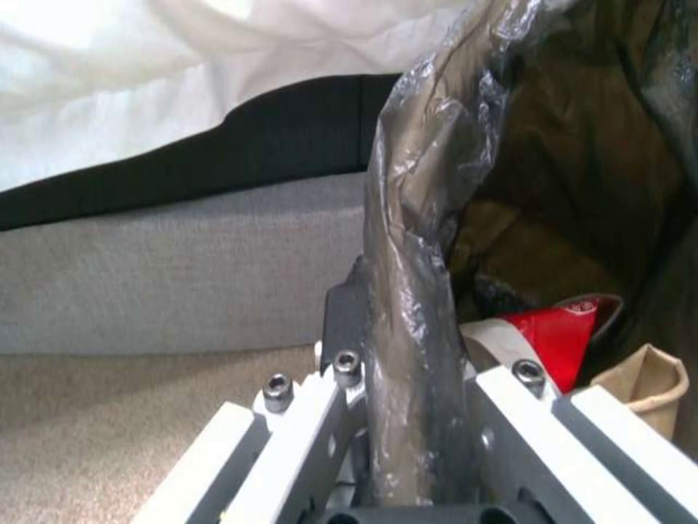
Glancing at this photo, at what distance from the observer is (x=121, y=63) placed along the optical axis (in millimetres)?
251

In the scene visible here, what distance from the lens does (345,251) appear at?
16.92 inches

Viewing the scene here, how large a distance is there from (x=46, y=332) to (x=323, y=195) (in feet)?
1.208

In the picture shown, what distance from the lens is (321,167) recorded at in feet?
1.360

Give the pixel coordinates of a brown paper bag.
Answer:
(647, 386)

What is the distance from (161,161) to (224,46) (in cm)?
13.1

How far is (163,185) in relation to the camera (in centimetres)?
36.8

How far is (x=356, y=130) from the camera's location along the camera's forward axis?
0.396 meters

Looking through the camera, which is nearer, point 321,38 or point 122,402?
point 321,38

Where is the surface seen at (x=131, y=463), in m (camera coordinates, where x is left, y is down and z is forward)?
(0.253, 0.173, 0.408)

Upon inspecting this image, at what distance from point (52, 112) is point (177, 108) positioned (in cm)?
8.5

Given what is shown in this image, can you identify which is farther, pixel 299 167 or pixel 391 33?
pixel 299 167

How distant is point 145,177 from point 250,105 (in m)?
0.120

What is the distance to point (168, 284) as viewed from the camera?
419 millimetres

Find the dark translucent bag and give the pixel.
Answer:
(414, 290)

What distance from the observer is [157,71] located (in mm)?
266

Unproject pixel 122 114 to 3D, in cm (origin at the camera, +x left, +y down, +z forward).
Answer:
(17.5, -8.7, 27.2)

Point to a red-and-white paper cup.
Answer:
(560, 334)

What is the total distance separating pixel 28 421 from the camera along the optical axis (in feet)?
1.390

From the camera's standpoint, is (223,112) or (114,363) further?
(114,363)
